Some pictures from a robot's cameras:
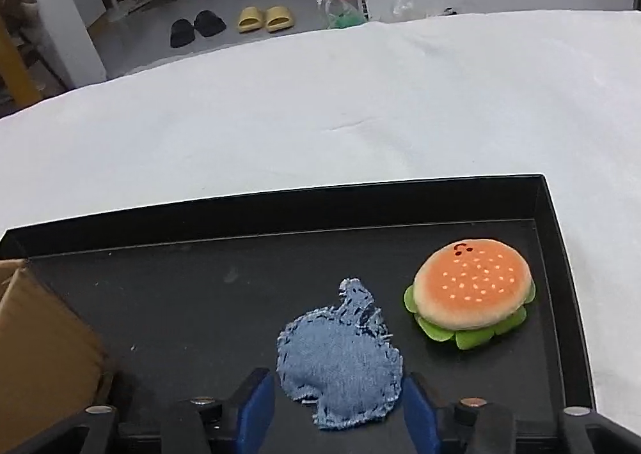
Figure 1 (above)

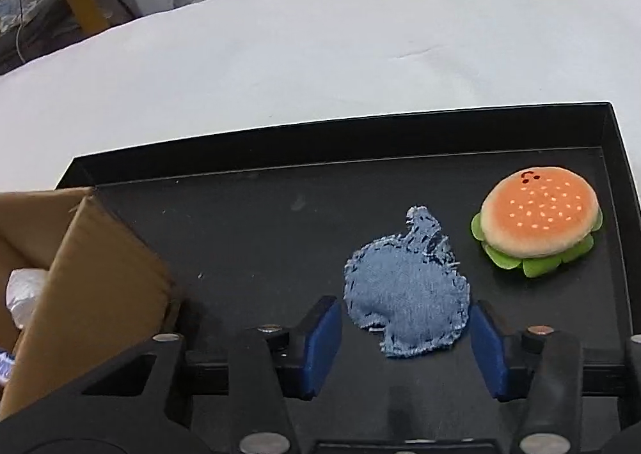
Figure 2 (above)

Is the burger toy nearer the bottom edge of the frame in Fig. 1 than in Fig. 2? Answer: yes
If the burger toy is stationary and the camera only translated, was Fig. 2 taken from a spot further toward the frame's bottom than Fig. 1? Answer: yes
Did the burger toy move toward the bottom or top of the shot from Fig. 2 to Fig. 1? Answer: bottom
